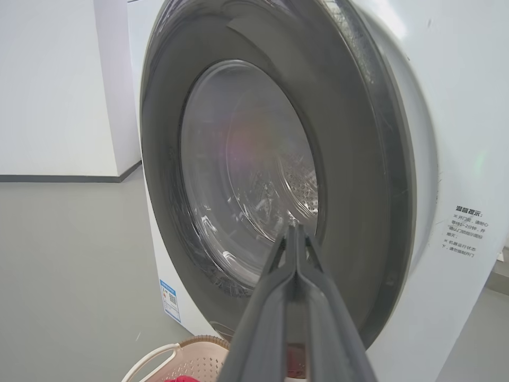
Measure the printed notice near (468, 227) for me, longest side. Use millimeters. approx. 47 mm
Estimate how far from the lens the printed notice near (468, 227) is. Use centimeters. approx. 24.7 cm
